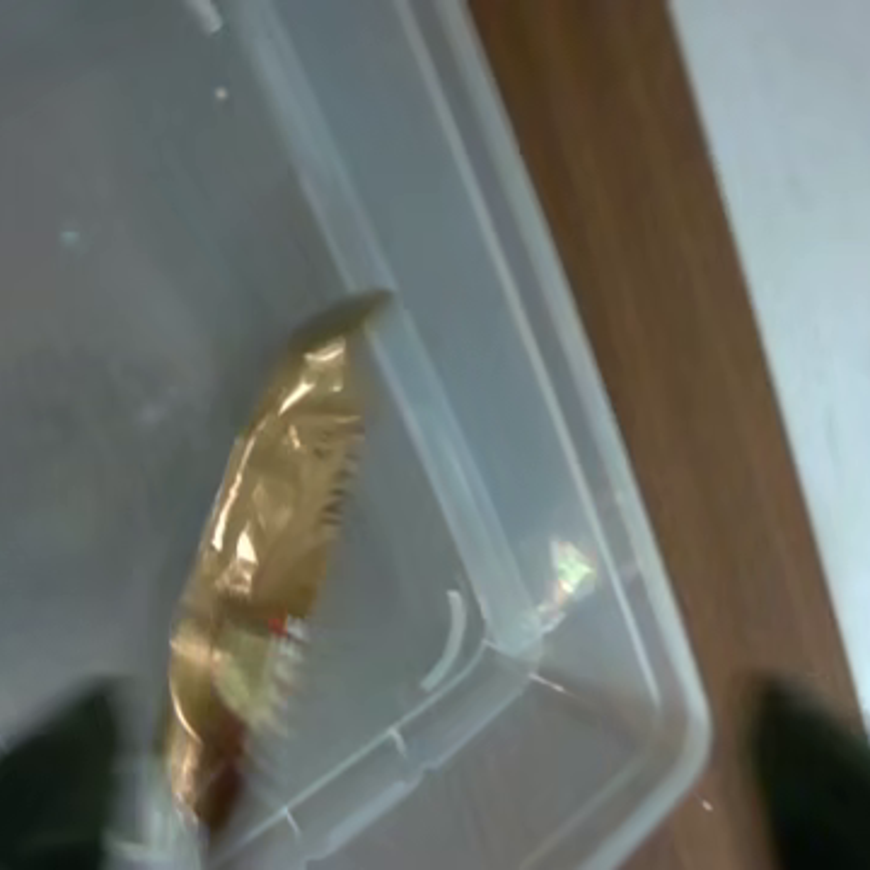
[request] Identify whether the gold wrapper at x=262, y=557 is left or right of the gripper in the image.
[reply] The gold wrapper at x=262, y=557? left.
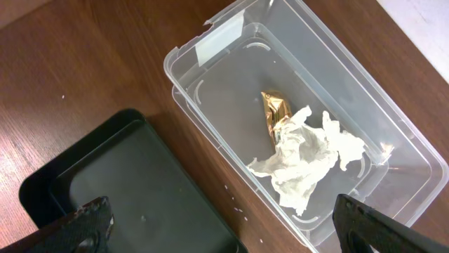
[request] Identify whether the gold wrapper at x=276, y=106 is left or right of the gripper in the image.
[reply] The gold wrapper at x=276, y=106? right.
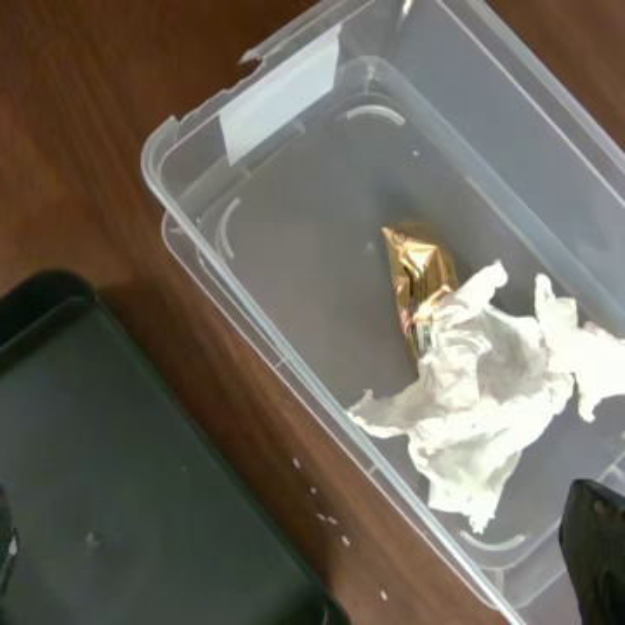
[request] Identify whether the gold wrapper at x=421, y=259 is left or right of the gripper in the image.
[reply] The gold wrapper at x=421, y=259? right.
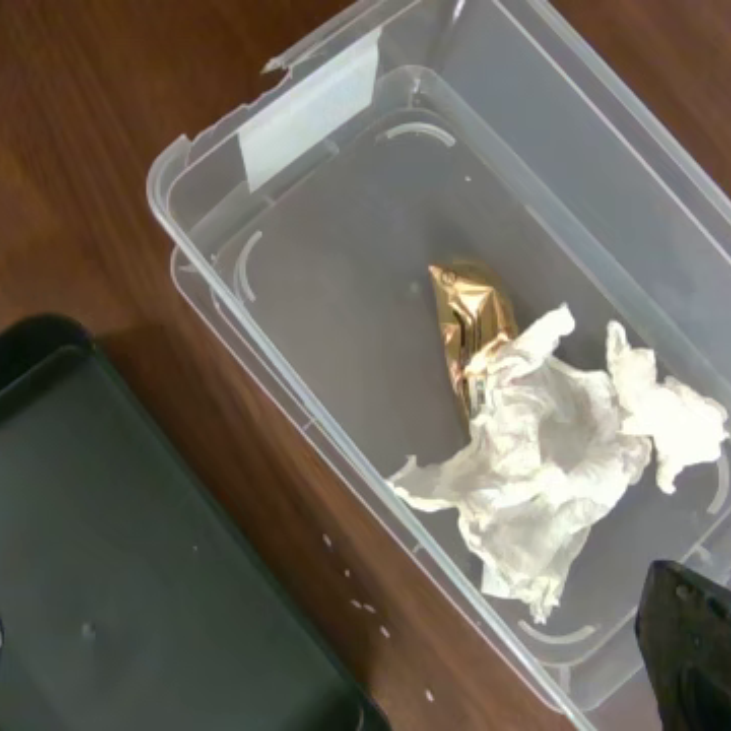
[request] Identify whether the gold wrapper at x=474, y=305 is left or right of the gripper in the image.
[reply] The gold wrapper at x=474, y=305? right.
